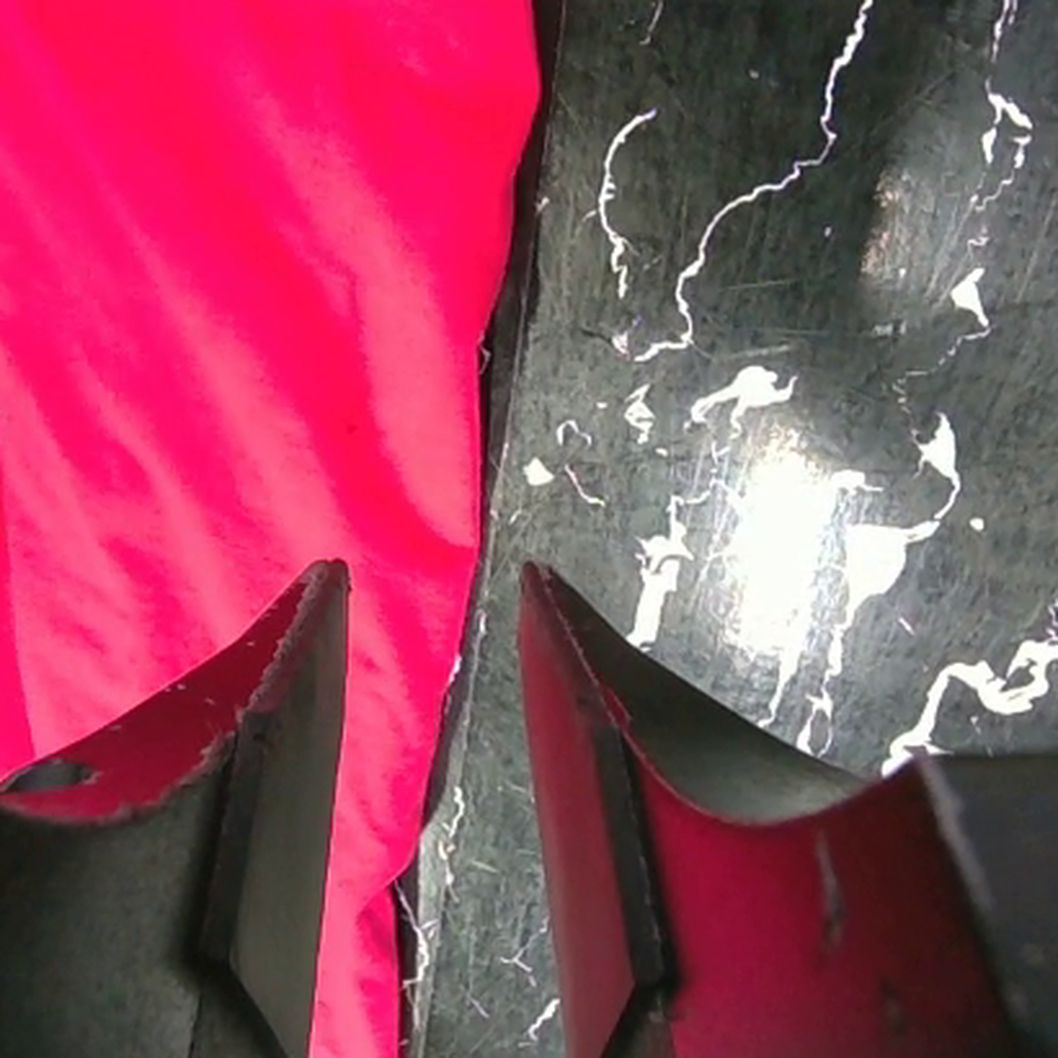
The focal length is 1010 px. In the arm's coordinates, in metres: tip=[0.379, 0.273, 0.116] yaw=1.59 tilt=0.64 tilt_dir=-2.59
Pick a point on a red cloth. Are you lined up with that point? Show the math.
Red cloth: at (184, 94)
Spot straight below the gripper: (583, 405)
Gap right in the image ≈ -0.091 m
Gap up in the image ≈ 0.071 m
Image right, in the arm's axes = (cos(yaw), sin(yaw)) = (cos(1.59), sin(1.59)) = (-0.019, 1.000)
Image up, in the arm's axes = (-sin(yaw), cos(yaw)) = (-1.000, -0.019)
Move = gap right * image right + gap up * image up = -0.091 * (-0.019, 1.000) + 0.071 * (-1.000, -0.019) = (-0.069, -0.092) m
Goal = tip + move = (0.379, 0.273) + (-0.069, -0.092) = (0.310, 0.181) m
Distance to move = sqrt((-0.069)^2 + (-0.092)^2) = 0.115 m
Lined up (within 0.02 m)? 0.115 >= 0.02, so no
